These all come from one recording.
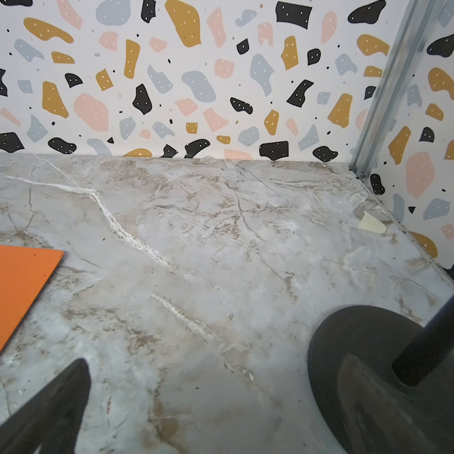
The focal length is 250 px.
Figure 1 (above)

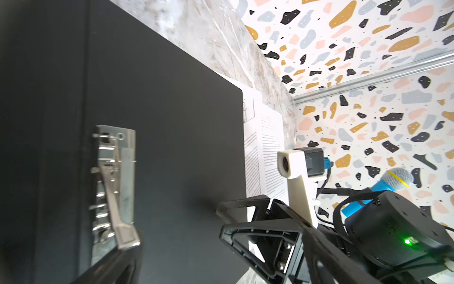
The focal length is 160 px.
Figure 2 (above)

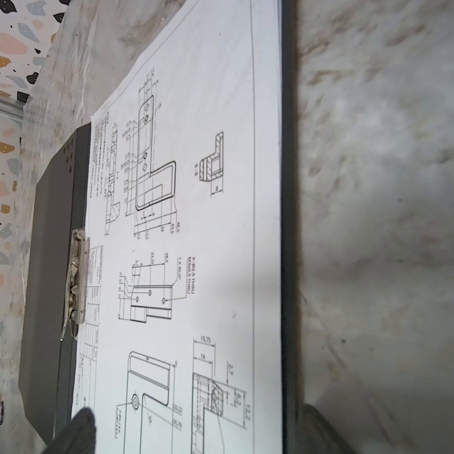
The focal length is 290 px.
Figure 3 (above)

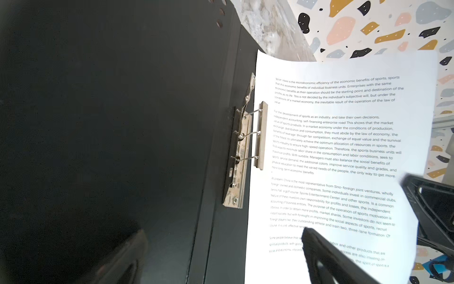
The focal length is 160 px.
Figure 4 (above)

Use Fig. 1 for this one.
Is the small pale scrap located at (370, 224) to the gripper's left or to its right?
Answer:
Right
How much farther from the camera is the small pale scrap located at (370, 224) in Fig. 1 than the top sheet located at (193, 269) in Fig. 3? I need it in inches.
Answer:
7.1 in
